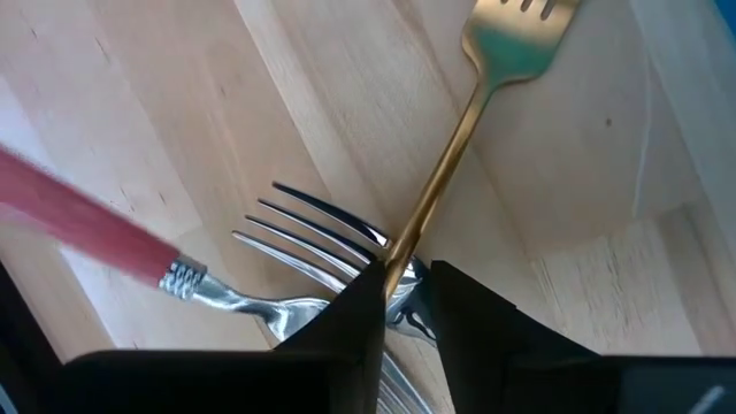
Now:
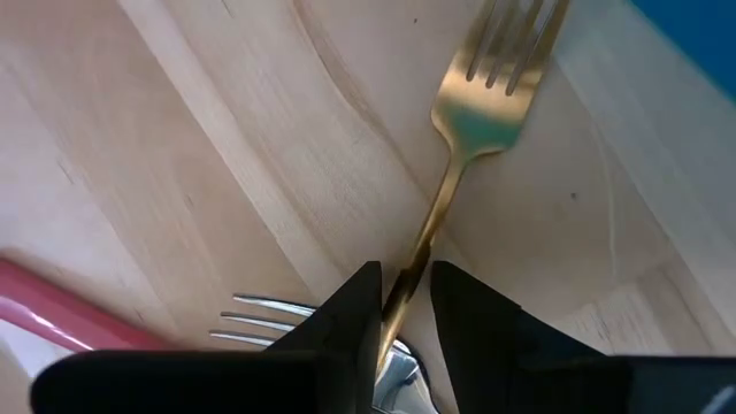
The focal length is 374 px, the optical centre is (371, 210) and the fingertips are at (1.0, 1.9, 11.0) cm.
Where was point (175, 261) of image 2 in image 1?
[201, 148]
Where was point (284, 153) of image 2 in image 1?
[321, 49]
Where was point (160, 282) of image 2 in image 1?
[185, 169]
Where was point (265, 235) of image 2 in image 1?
[290, 129]
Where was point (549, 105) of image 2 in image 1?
[593, 17]
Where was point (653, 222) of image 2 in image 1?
[684, 160]
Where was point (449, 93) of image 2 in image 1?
[481, 15]
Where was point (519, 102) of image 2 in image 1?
[554, 25]
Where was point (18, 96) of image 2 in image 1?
out of view
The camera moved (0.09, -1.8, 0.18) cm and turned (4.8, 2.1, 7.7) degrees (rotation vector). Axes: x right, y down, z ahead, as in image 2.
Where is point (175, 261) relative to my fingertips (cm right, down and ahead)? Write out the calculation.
Same point in image 1: (201, 148)
Lens distortion: small
Without the rotation = (201, 148) rotated by (-4.8, -2.1, -7.7) degrees = (181, 203)
Parallax in y = 203 − 261 = -58 px
Pixels from centre = 203 − 210 = -7 px
Depth = (focal length × move down − pixels from centre × move ahead) / parallax = (374 × (-1.8) − (-7) × 0.18) / (-58) = (-673.2 − (-1.26)) / (-58) = -671.94 / (-58) = 11.6 cm
Right of the camera = (x − centre x) × depth / focal length = (175 − 371) × 11.6 / 374 = -6.1 cm
Down from the camera = (y − centre y) × depth / focal length = (261 − 210) × 11.6 / 374 = 1.6 cm
From the fingertips = (right, down, depth) − fingertips = (-6.1, 1.6, 11.6) − (1.0, 1.9, 11.0) = (-7.1, -0.3, 0.6) cm
Between the fingers? no
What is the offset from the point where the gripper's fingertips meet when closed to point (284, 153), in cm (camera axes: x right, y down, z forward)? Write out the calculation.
Same point in image 1: (321, 49)
Lens distortion: small
Without the rotation = (321, 49) rotated by (-4.8, -2.1, -7.7) degrees = (290, 93)
Parallax in y = 93 − 153 = -60 px
Pixels from centre = 93 − 210 = -117 px
Depth = (focal length × move down − pixels from centre × move ahead) / parallax = (374 × (-1.8) − (-117) × 0.18) / (-60) = (-673.2 − (-21.06)) / (-60) = -652.14 / (-60) = 10.9 cm
Right of the camera = (x − centre x) × depth / focal length = (284 − 371) × 10.9 / 374 = -2.5 cm
Down from the camera = (y − centre y) × depth / focal length = (153 − 210) × 10.9 / 374 = -1.7 cm
From the fingertips = (right, down, depth) − fingertips = (-2.5, -1.7, 10.9) − (1.0, 1.9, 11.0) = (-3.5, -3.6, -0.1) cm
Between the fingers? no
